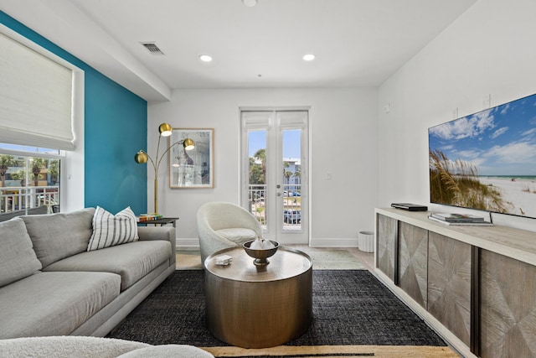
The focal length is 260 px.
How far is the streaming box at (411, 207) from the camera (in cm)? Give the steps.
Edges: (390, 204), (427, 209)
Real size ≈ 38.3 cm
Apparent size = √((427 - 390)² + (209 - 204)²) = 37 px
Depth = focal length × real size / apparent size = 260 × 38.3 / 37 = 269.1 cm
